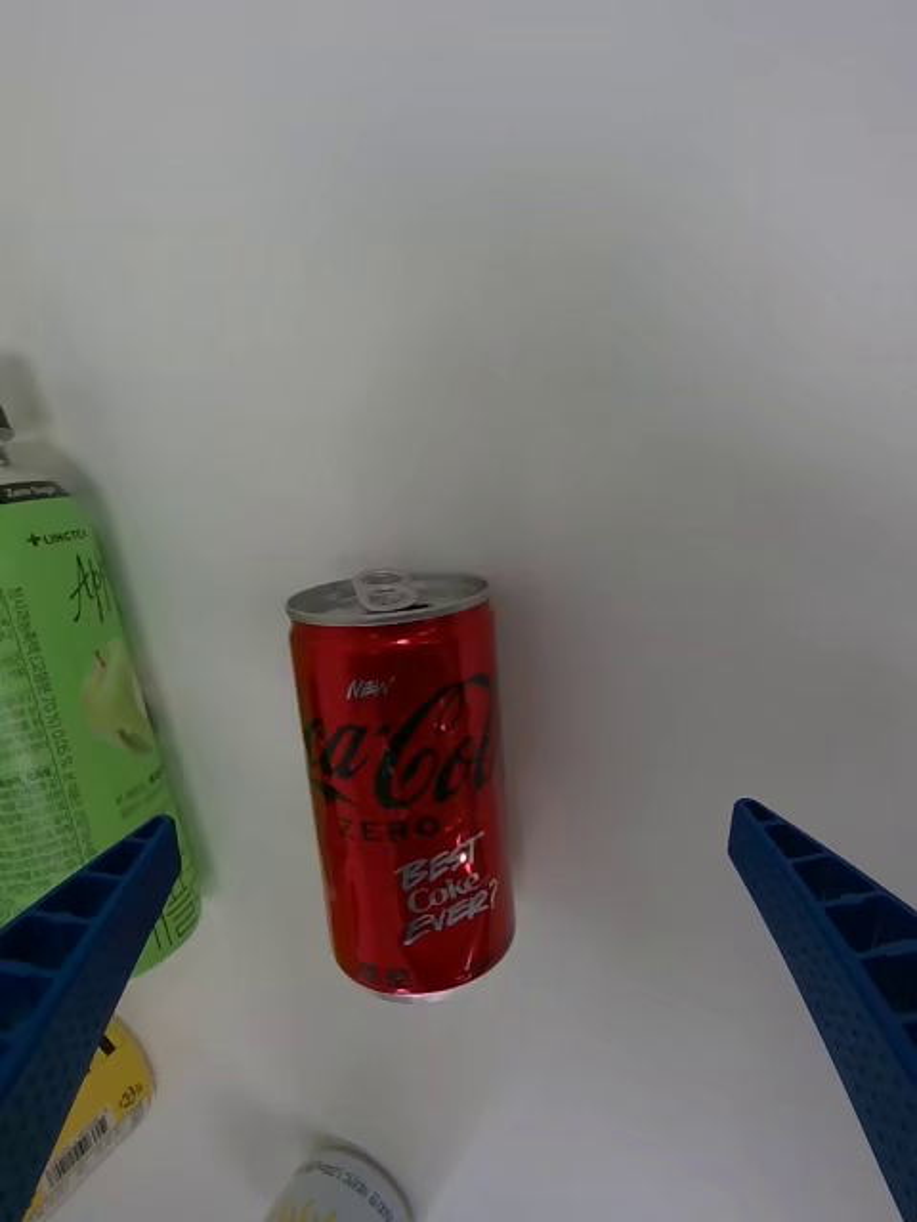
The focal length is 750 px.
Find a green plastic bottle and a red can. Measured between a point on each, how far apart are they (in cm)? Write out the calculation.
Green plastic bottle: pixel (77, 745), depth ≈ 23.4 cm
Red can: pixel (400, 711), depth ≈ 17.2 cm
Difference in the image plane ≈ 10.8 cm
Depth difference = 23.4 − 17.2 = 6.2 cm
Distance = √(difference in the image plane² + depth difference²) = √(10.8² + 6.2²) = 12.5 cm
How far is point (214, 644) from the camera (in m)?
0.26
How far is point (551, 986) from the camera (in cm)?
23.4
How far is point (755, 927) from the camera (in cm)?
20.1
